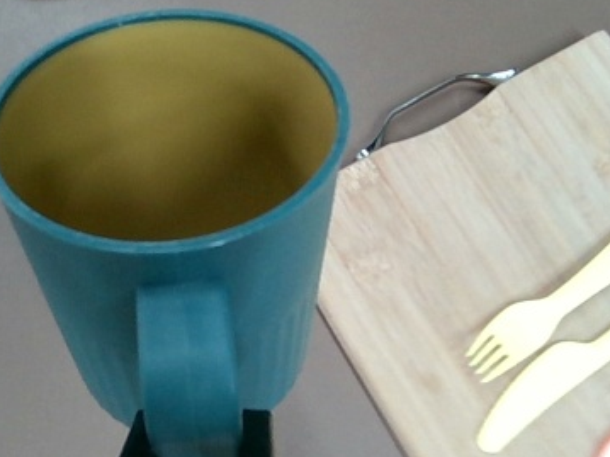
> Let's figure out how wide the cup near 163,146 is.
7.5 cm
